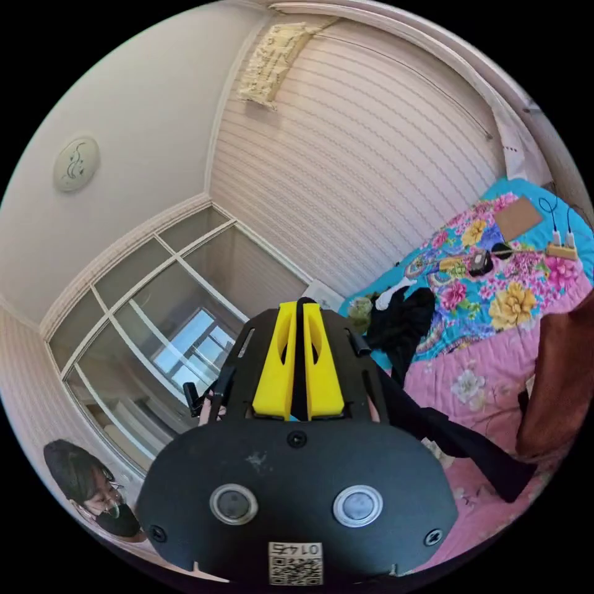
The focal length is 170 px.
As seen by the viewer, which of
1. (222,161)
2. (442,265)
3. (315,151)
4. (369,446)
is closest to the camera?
(369,446)

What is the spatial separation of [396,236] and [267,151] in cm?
145.4

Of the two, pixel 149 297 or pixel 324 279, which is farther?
pixel 324 279

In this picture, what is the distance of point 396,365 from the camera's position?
69.6 centimetres

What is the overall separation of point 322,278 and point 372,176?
1.265 meters

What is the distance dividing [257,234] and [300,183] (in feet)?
2.827

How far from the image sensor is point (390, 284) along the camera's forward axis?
1.394m

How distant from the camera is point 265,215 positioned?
1.800 meters

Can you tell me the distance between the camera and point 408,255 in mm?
1410

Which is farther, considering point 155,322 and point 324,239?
point 324,239

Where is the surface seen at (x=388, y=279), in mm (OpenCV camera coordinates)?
(834, -236, 1481)

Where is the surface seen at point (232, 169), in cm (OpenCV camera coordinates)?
(-74.1, -149.7, 151.1)

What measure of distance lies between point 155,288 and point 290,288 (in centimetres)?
158.1

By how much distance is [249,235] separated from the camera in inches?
79.31

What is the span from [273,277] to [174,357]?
1506mm

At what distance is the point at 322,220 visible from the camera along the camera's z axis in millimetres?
1593

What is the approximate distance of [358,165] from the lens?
110.0 centimetres

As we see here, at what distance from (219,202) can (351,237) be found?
5.636 ft

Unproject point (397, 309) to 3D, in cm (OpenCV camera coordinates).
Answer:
(61.5, 3.0, 98.5)

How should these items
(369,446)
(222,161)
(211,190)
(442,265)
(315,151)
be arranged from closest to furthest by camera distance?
(369,446) → (442,265) → (315,151) → (222,161) → (211,190)

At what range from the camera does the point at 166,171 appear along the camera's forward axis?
1.077 m

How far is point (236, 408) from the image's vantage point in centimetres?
5.8

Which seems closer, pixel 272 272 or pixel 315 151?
pixel 315 151
